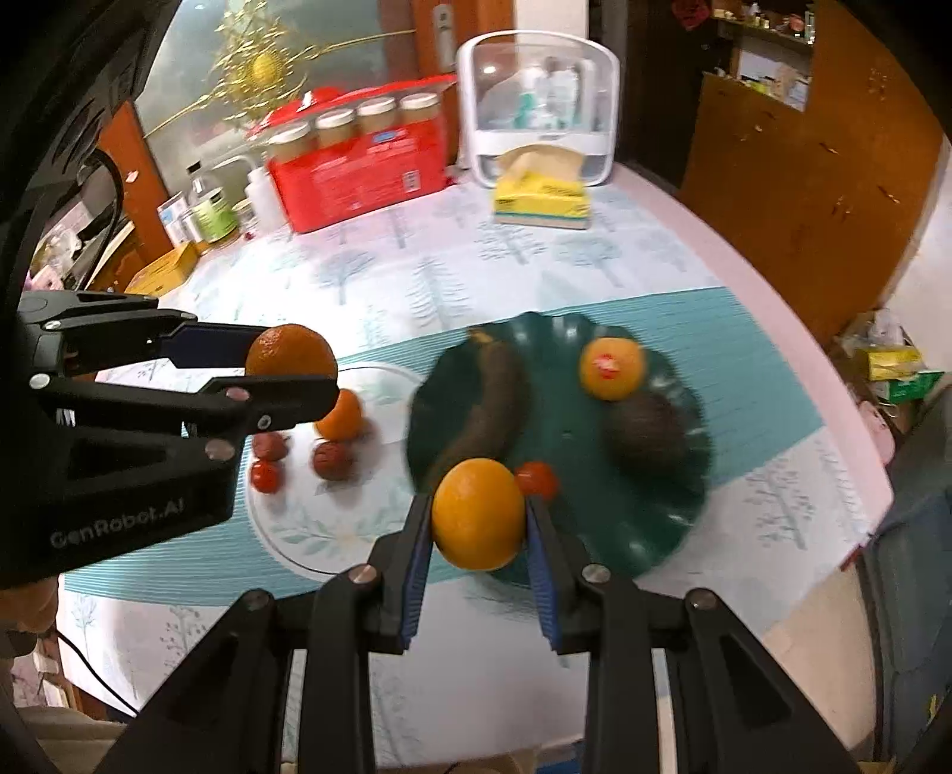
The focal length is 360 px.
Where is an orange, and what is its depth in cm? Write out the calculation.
Position in the image: (477, 501)
Endpoints: (432, 516), (524, 512)
Size in the image = sqrt((524 - 432)^2 + (516 - 512)^2) = 92 px
Real size: about 2.9 cm
Depth = focal length * real size / size in the image = 360 * 2.9 / 92 = 11.3 cm
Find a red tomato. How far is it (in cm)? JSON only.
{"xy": [534, 477], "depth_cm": 23.3}
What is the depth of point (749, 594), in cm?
19.6
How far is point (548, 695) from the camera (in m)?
0.180
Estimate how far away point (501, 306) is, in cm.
37.0
